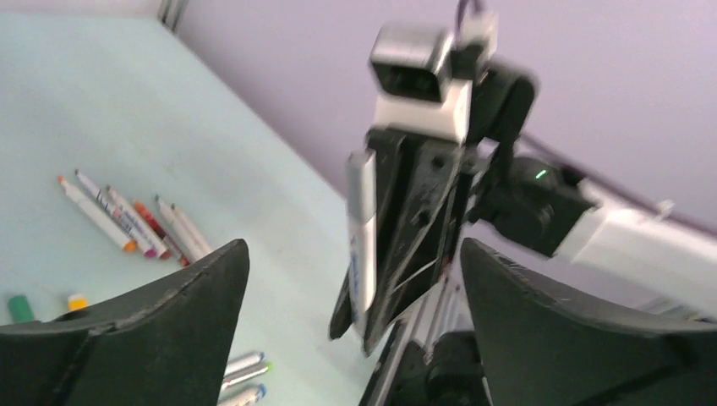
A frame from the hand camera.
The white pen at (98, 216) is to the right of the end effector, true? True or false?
False.
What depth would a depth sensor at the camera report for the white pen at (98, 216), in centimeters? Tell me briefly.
Roughly 38.7 cm from the viewpoint.
